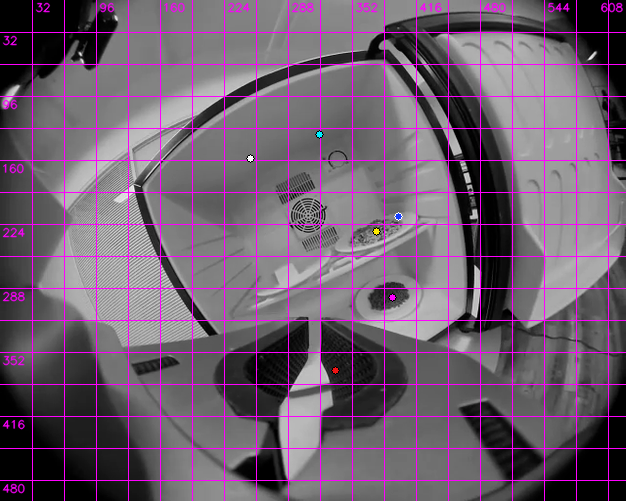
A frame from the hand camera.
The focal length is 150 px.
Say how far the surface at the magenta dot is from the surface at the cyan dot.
roughly 0.377 m
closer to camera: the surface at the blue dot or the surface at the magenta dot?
the surface at the blue dot
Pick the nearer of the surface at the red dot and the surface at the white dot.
the surface at the red dot
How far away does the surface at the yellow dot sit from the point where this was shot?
roughly 0.221 m
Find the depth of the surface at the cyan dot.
roughly 0.253 m
